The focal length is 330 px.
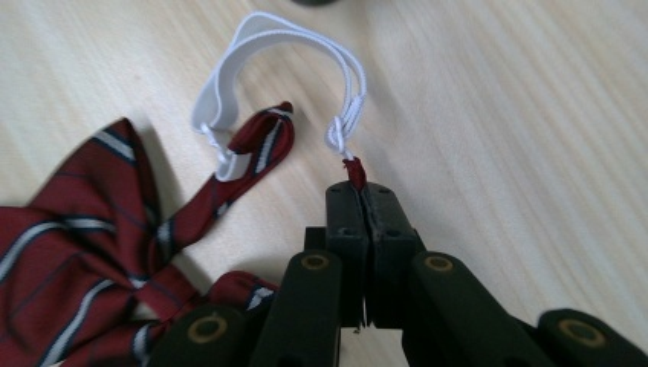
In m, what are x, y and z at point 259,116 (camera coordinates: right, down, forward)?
(-0.023, -0.024, 0.120)

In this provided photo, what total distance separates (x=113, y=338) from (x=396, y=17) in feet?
0.545

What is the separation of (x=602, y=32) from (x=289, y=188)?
140mm

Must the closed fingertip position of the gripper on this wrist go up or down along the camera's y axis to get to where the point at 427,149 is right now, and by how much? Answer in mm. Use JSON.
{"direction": "up", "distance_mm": 20}

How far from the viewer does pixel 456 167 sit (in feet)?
0.439

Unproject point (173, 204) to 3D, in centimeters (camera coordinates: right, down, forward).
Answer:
(-6.1, 0.8, 13.4)

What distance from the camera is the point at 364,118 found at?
0.439ft

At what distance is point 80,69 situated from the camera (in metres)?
0.134

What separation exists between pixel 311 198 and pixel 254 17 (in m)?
0.075

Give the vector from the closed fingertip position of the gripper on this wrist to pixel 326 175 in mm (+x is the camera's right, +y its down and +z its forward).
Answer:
(-8, -10, 22)

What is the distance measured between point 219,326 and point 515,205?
12.4cm

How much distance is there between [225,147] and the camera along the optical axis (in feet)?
0.408

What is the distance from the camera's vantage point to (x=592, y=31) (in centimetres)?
13.2

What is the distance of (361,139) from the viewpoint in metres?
0.134

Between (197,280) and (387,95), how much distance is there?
10.7cm

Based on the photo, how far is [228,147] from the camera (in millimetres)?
122

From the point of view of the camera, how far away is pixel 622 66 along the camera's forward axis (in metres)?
0.132

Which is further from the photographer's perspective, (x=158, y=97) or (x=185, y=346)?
(x=158, y=97)

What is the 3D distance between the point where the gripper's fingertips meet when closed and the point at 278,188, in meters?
0.035

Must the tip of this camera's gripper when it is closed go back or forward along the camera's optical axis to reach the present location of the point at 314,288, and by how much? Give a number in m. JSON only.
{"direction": "back", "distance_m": 0.050}

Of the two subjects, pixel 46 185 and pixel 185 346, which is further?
pixel 46 185

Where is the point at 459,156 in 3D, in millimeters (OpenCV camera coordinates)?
(55, -11, 134)

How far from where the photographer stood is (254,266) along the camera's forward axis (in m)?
0.134
